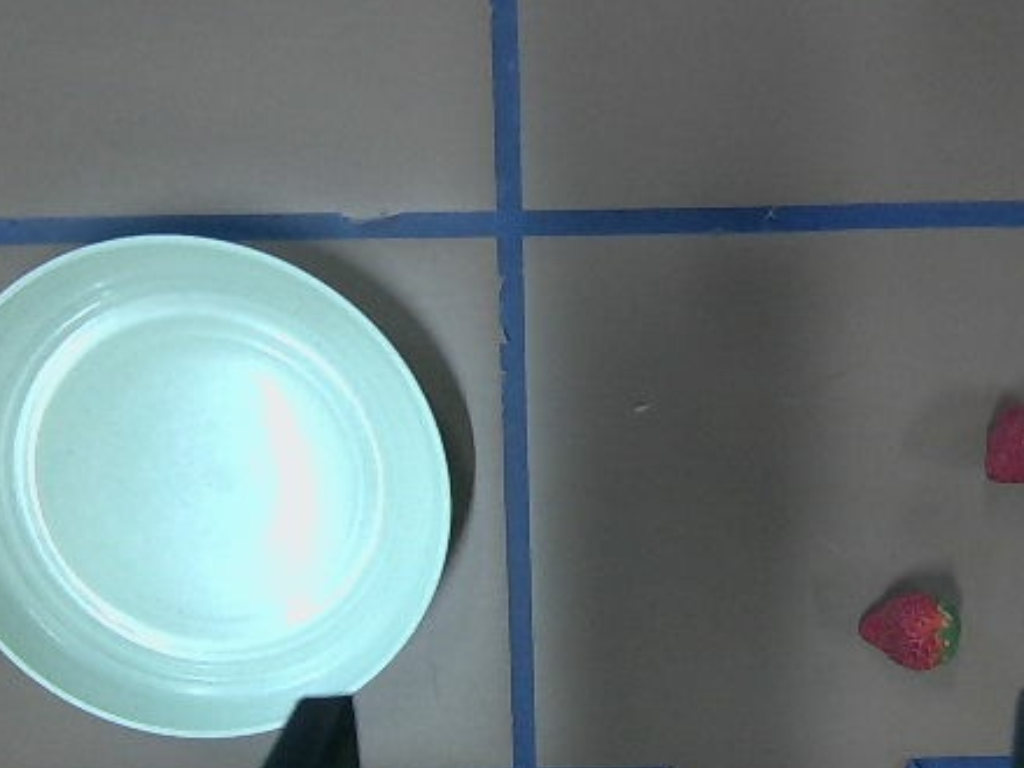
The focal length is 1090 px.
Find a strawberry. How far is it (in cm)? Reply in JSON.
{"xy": [915, 629], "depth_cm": 43.6}
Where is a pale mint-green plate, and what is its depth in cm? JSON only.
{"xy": [190, 482], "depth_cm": 43.7}
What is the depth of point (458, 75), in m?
0.407
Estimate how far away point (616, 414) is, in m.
0.440
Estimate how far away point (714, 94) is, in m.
0.411
